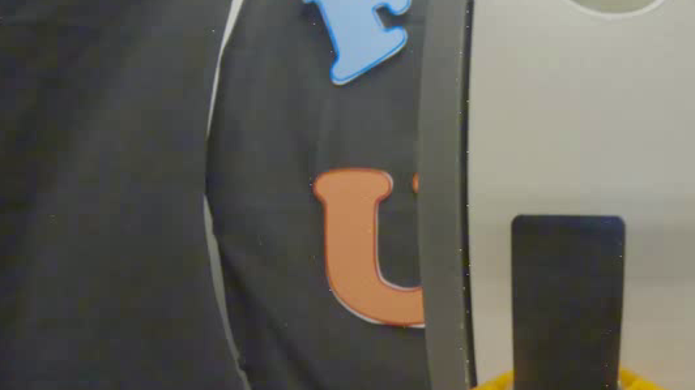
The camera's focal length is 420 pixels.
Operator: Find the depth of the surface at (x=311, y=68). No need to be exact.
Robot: Roughly 851 mm.
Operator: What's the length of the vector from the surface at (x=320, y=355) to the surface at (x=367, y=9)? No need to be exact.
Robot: It's about 802 mm.
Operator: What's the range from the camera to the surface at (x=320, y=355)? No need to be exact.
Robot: I'd estimate 822 mm.
